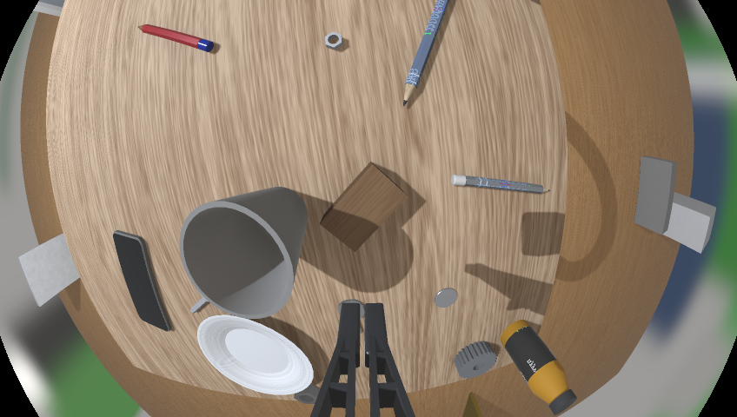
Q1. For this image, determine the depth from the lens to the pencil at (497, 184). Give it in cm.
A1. 19.2

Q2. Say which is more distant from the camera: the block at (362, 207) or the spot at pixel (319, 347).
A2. spot at pixel (319, 347)

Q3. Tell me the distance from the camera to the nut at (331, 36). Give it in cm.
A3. 15.9

